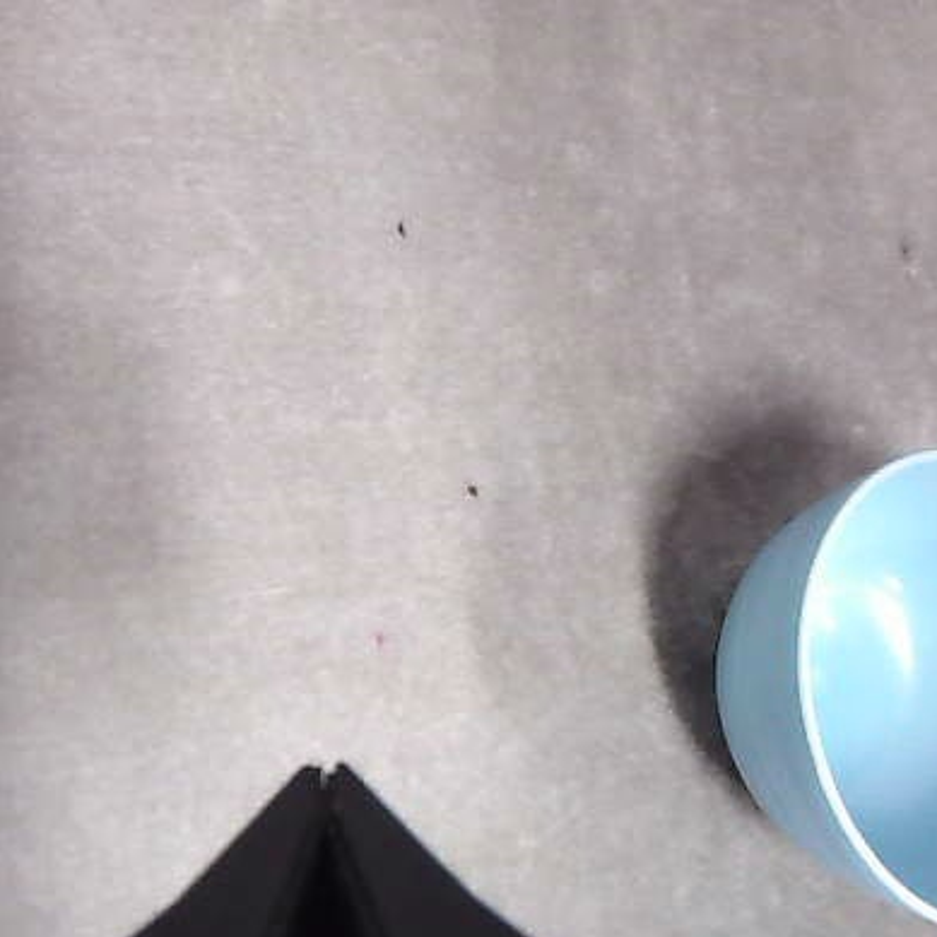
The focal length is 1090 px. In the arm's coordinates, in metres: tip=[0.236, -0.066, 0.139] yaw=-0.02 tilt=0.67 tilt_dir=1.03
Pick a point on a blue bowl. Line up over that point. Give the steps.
Blue bowl: at (897, 649)
Going straight down, the gripper lands at: (114, 829)
Gap right in the picture ≈ 0.237 m
Gap up in the picture ≈ 0.051 m
Picture right, in the arm's axes = (cos(yaw), sin(yaw)) = (cos(-0.02), sin(-0.02)) = (1.000, -0.020)
Picture up, in the arm's axes = (-sin(yaw), cos(yaw)) = (0.020, 1.000)
Move = gap right * picture right + gap up * picture up = 0.237 * (1.000, -0.020) + 0.051 * (0.020, 1.000) = (0.238, 0.046) m
Target = tip + move = (0.236, -0.066) + (0.238, 0.046) = (0.474, -0.020) m
Length of the move = sqrt(0.238^2 + 0.046^2) = 0.242 m
Lined up already (within 0.02 m)? 0.242 >= 0.02, so no
